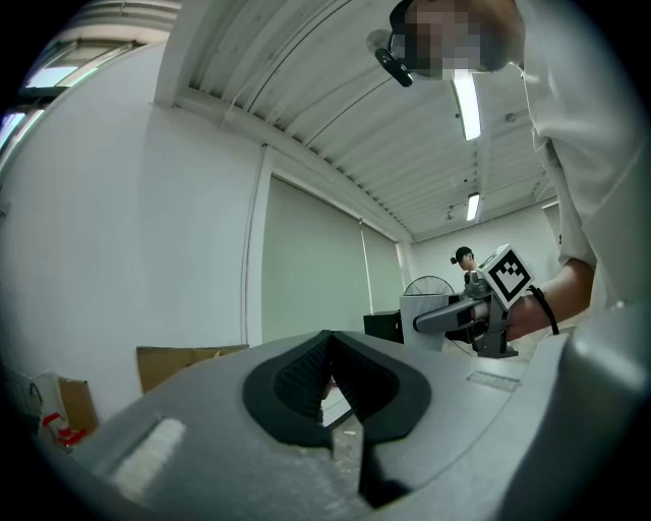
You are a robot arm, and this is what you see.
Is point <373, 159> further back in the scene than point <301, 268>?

yes

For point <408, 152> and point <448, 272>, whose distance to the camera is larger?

point <448, 272>

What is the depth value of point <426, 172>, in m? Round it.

2.0 meters

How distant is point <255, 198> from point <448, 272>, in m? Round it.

4.4 meters

